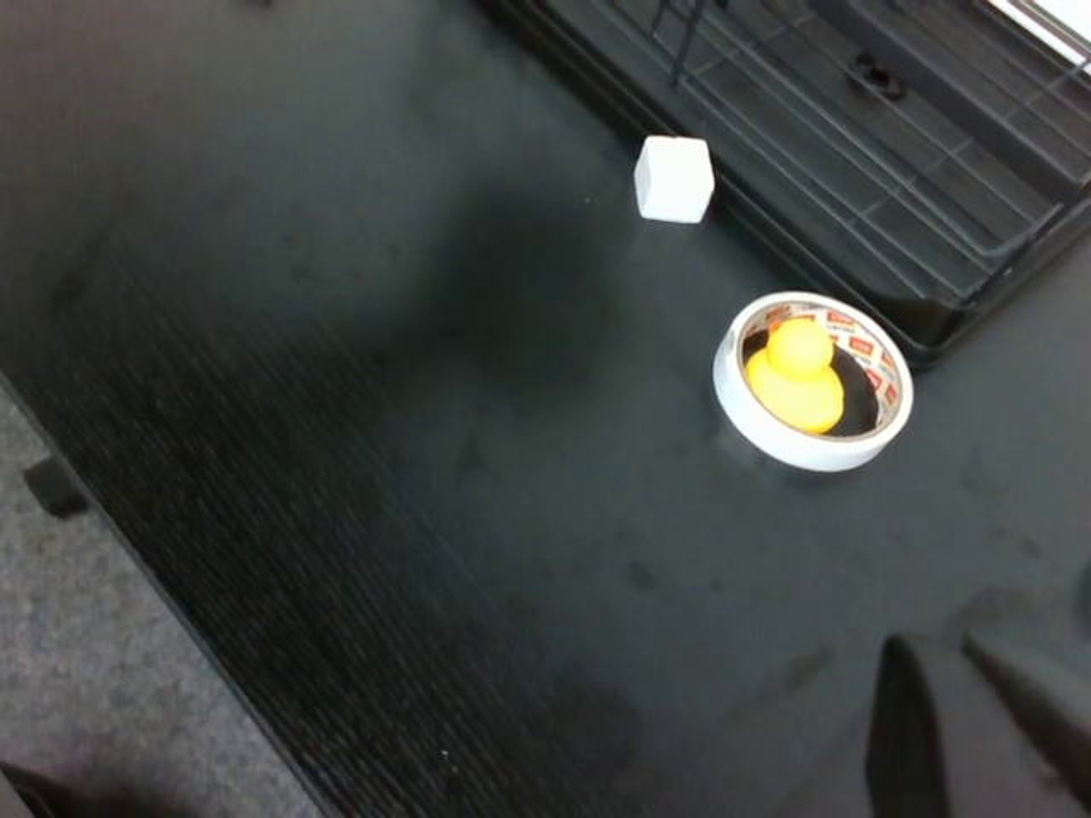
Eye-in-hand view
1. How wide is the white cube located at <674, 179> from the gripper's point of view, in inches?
approximately 1.8 in
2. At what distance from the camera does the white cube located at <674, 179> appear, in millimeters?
approximately 551 mm
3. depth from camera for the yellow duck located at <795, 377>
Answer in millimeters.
approximately 497 mm
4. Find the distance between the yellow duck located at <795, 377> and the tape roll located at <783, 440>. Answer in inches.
approximately 1.2 in
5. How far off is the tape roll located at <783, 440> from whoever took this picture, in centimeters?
approximately 49.5 cm
